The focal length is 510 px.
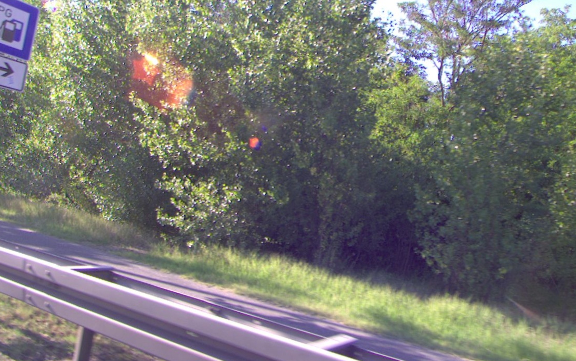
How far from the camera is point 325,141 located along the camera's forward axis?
1094 centimetres

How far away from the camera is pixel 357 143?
1032 centimetres

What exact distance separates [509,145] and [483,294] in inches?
121

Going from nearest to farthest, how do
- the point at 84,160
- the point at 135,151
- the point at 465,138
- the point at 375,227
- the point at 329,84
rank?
the point at 465,138
the point at 329,84
the point at 375,227
the point at 135,151
the point at 84,160

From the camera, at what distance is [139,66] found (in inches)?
527

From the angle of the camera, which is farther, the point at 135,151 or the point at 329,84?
the point at 135,151

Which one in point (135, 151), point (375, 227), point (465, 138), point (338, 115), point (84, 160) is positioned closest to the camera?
point (465, 138)

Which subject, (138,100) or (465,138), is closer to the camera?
(465,138)

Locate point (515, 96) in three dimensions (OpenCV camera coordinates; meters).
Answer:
(4.13, -1.46, 9.06)

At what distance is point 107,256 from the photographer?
9.33 m

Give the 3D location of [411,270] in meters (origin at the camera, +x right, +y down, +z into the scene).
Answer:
(3.96, 2.76, 16.04)

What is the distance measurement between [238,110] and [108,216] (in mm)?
4531

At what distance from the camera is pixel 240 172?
461 inches

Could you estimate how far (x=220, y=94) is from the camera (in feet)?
34.7

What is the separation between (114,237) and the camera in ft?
38.3

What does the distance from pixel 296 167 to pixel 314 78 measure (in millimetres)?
1849

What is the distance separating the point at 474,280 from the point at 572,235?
6.39ft

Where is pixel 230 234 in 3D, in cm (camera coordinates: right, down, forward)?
(-113, 104, 1027)

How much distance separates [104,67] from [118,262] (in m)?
7.33

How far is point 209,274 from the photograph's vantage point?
844 centimetres

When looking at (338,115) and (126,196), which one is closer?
(338,115)

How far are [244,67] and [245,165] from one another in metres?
2.01

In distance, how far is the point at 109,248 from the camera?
10510mm
